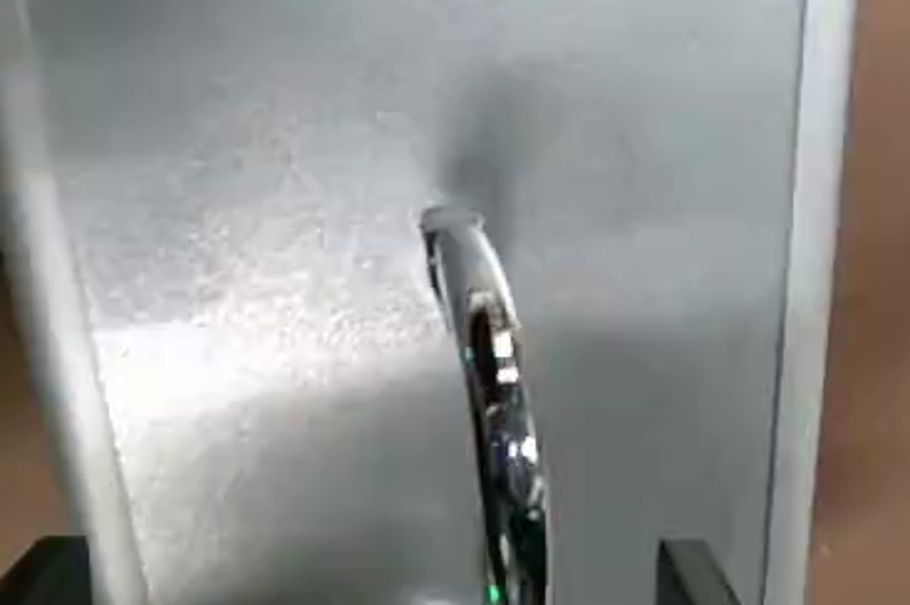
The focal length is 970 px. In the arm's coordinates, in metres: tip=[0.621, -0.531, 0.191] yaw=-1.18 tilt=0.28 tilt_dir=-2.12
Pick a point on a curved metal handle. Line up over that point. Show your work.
Curved metal handle: pixel (489, 452)
Going straight down, the gripper lands at: (364, 461)
Gap right in the image ≈ 0.016 m
Gap up in the image ≈ 0.023 m
Image right, in the arm's axes = (cos(yaw), sin(yaw)) = (cos(-1.18), sin(-1.18)) = (0.381, -0.925)
Image up, in the arm's axes = (-sin(yaw), cos(yaw)) = (0.925, 0.381)
Move = gap right × image right + gap up × image up = 0.016 × (0.381, -0.925) + 0.023 × (0.925, 0.381) = (0.027, -0.006) m
Goal = tip + move = (0.621, -0.531) + (0.027, -0.006) = (0.648, -0.537) m
Distance to move = √(0.027² + (-0.006)²) = 0.028 m
Lined up before moving (within 0.02 m)? 0.028 ≥ 0.02, so no
